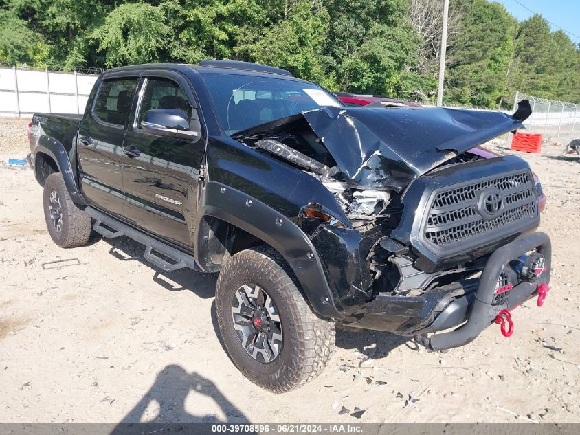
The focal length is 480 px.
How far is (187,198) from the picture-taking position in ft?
11.5

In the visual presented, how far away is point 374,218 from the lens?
272 centimetres

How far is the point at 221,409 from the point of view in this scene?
3014 mm

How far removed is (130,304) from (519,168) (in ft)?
11.2

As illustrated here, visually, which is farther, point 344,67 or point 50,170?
point 344,67

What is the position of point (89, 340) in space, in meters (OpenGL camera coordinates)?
(-1.58, -0.97, -3.77)

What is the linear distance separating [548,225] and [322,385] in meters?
5.09

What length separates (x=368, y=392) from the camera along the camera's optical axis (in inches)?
125

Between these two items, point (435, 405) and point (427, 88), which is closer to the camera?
point (435, 405)

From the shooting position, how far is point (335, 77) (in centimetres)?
3447

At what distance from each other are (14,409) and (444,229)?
282cm

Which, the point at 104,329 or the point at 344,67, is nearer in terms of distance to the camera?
the point at 104,329

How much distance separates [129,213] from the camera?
438 cm

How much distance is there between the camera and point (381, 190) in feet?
9.10

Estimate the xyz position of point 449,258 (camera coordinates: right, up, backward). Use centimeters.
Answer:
(88, -23, -261)

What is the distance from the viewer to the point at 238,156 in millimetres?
3121

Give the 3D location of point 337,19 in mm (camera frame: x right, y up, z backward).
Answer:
(3316, 13747, -33091)

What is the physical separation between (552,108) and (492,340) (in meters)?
24.9

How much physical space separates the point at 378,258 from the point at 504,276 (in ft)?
2.58

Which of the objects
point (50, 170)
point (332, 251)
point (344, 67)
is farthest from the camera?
point (344, 67)

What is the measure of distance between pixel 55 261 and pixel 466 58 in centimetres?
5038

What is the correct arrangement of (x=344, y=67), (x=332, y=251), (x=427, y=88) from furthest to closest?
1. (x=427, y=88)
2. (x=344, y=67)
3. (x=332, y=251)

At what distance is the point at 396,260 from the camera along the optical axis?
2591 mm
